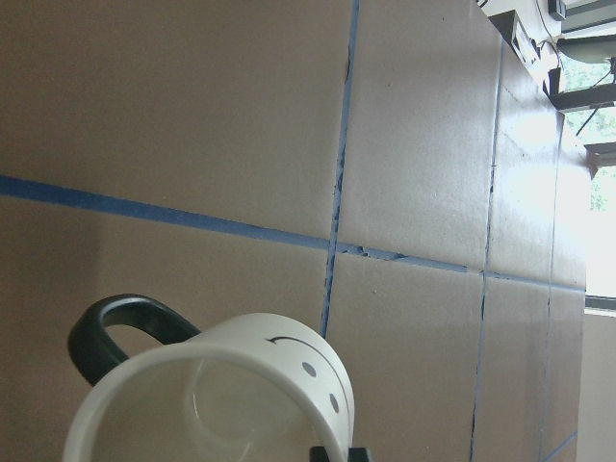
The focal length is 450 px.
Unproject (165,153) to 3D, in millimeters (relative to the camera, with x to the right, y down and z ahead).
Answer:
(-95, -53, 297)

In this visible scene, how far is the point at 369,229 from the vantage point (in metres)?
0.473

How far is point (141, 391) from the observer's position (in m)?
0.162

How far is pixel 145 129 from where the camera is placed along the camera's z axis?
0.938 ft

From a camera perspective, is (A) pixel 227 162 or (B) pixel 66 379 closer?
(B) pixel 66 379

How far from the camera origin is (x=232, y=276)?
0.341 metres

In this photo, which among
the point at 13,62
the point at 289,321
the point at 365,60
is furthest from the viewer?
the point at 365,60

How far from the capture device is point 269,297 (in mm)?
370

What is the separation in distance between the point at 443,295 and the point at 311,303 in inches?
10.59

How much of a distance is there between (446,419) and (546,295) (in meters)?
0.502

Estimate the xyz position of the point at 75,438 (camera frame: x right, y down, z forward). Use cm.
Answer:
(-7.1, 6.2, 13.5)

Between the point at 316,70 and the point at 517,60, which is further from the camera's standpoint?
the point at 517,60

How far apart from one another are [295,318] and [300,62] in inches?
8.82

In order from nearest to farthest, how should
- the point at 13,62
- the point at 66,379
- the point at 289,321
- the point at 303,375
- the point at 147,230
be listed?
the point at 303,375 < the point at 289,321 < the point at 13,62 < the point at 66,379 < the point at 147,230

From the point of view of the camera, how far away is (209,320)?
1.073 feet

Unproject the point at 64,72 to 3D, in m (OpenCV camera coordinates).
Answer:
(-0.136, -0.090, 0.249)

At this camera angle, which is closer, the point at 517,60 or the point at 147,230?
the point at 147,230

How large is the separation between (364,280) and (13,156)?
1.084ft

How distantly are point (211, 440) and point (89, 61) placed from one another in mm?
218

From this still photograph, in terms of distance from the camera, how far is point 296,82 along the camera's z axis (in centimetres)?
38.5

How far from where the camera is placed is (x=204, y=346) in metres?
0.142

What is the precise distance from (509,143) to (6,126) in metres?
0.752

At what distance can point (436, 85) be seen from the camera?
573mm
